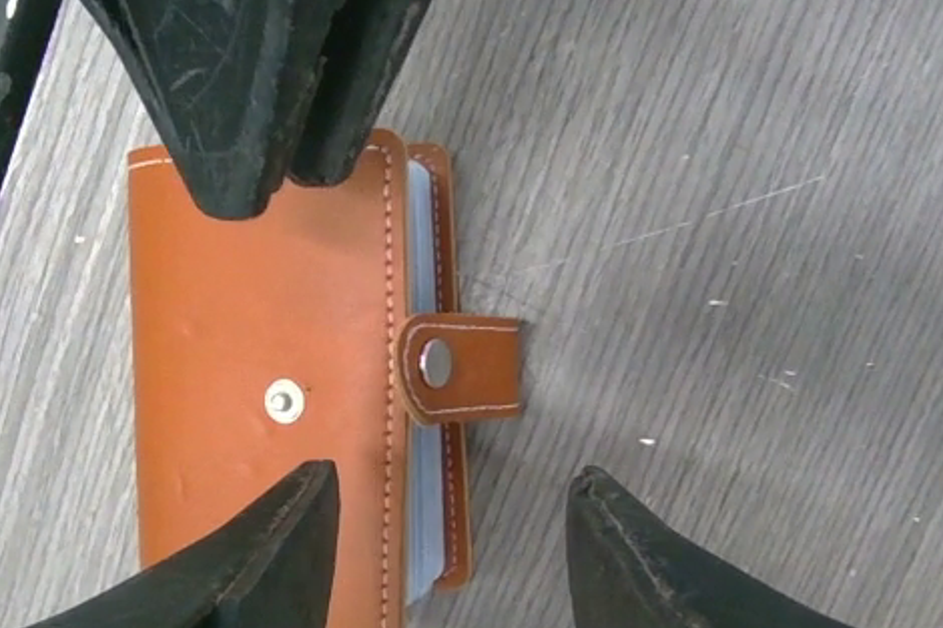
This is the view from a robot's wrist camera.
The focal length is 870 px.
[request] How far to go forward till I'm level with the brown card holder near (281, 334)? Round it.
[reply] ~3 centimeters.
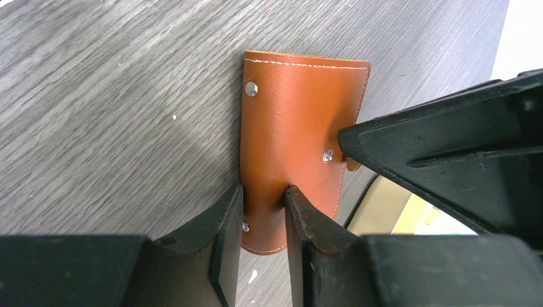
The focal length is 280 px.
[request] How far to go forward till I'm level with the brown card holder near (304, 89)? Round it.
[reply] ~2 centimeters.
